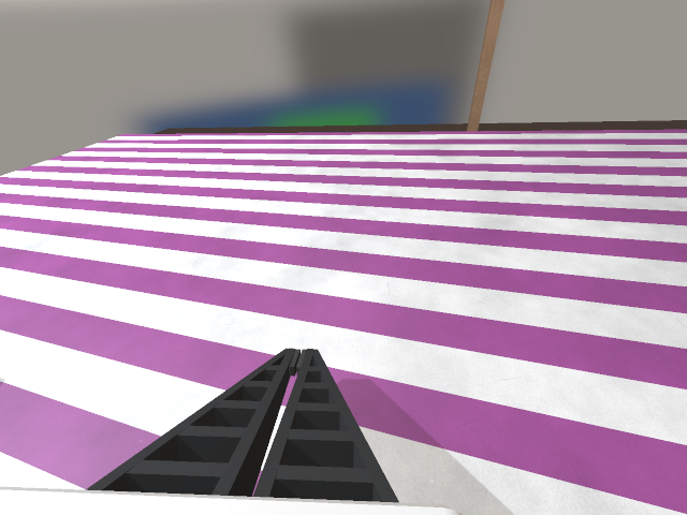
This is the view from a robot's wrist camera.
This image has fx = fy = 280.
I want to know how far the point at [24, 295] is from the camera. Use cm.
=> Somewhere near 23.0 centimetres.
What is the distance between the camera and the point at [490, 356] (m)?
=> Somewhere near 0.156 metres.
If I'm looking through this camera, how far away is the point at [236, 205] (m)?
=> 0.329 metres.
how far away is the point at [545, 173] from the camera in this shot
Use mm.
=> Roughly 330 millimetres.
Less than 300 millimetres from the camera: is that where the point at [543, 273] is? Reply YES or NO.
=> YES
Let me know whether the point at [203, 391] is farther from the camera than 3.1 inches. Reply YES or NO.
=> YES
